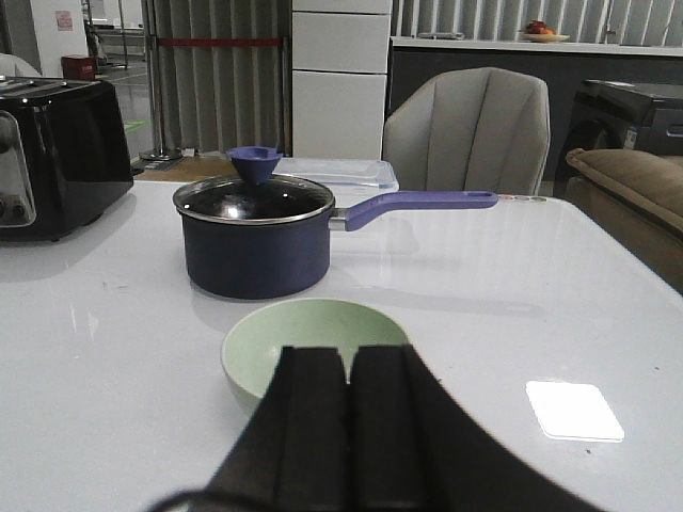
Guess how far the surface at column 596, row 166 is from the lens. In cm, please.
163.6 cm
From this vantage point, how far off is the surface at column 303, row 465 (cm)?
7.8 cm
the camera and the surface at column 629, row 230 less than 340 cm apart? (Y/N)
Y
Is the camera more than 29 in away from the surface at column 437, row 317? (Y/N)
N
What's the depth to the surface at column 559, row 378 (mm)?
443 mm
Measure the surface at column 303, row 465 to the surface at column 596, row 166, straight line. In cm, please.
177.2 cm
